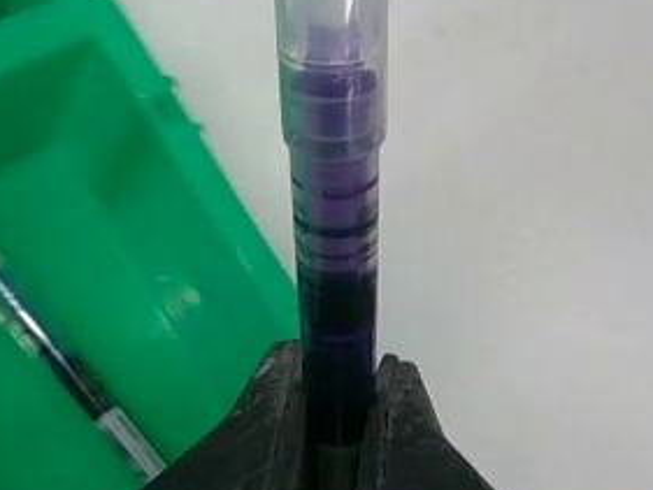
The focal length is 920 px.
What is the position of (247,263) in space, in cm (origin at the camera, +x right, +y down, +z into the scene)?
(-2.0, 0.5, 23.7)

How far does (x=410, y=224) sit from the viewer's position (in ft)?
1.16

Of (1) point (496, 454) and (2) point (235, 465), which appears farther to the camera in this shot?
(1) point (496, 454)

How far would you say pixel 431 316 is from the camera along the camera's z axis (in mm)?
344

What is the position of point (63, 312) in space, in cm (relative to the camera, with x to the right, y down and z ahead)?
(-8.2, 2.1, 29.0)

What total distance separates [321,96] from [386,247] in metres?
0.26

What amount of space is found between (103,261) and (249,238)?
80mm

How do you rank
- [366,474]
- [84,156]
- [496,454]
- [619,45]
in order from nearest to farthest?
[366,474]
[84,156]
[496,454]
[619,45]

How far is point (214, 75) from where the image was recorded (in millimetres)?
343

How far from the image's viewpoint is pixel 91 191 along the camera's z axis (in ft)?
0.99

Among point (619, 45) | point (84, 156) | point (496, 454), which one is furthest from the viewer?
point (619, 45)

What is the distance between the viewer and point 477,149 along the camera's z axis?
37.5cm

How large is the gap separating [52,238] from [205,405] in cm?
7.2

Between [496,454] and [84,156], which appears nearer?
[84,156]

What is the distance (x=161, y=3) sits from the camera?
34.3 cm

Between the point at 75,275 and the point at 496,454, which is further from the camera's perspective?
the point at 496,454

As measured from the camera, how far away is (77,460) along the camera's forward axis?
0.28m

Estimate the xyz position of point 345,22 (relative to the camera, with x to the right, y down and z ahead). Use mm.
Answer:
(2, -22, 89)

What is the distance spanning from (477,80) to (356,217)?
29.8 cm

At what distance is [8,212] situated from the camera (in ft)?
0.96

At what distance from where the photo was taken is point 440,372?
33.9cm

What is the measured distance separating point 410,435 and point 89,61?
17.8cm

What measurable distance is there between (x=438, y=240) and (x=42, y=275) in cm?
14.8
